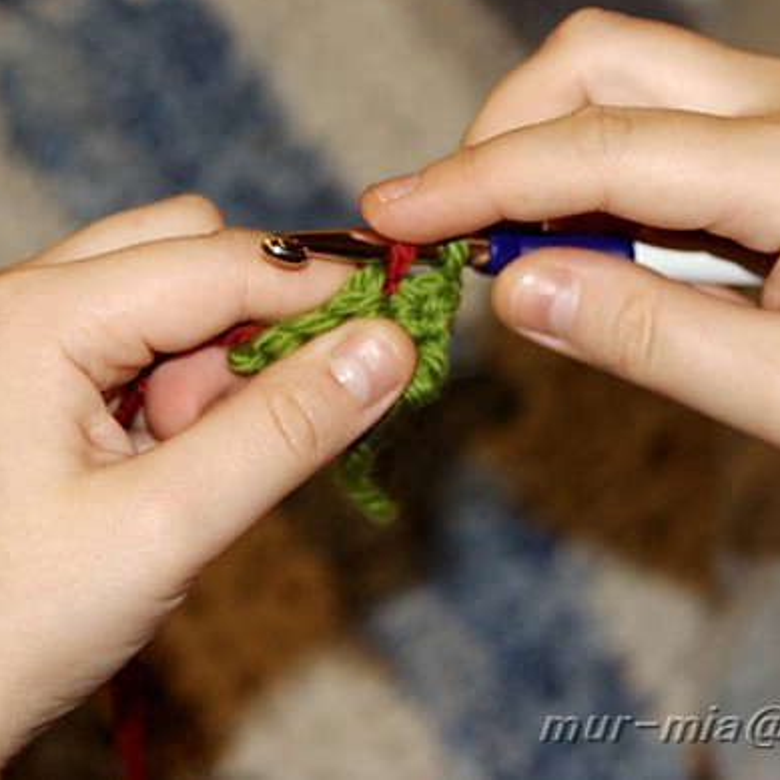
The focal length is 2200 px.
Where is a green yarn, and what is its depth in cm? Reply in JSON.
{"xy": [410, 313], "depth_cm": 38.5}
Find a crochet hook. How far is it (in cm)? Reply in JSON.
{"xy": [510, 249], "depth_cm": 39.0}
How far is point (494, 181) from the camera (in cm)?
37.2
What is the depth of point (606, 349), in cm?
37.4
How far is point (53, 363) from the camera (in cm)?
36.5
